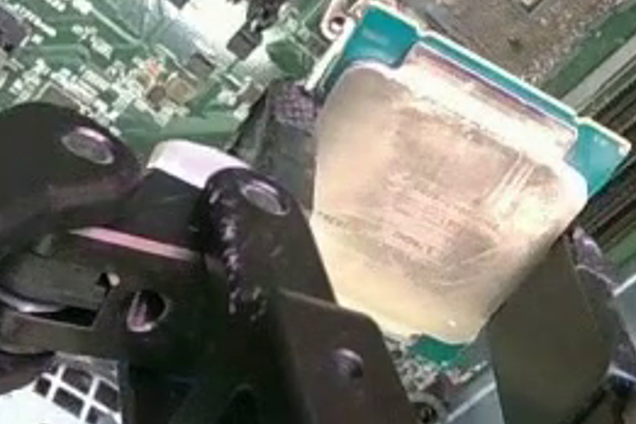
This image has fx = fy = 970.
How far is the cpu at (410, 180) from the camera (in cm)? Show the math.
Real span ≈ 4.1 cm
Endpoints: (314, 125), (540, 255)
Apparent span = √((540 - 314)² + (255 - 125)²) = 261 px
Distance = focal length · real span / apparent span = 970 · 4.1 / 261 = 15.2 cm
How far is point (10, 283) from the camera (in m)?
0.099
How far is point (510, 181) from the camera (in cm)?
14.3
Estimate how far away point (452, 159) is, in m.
0.141
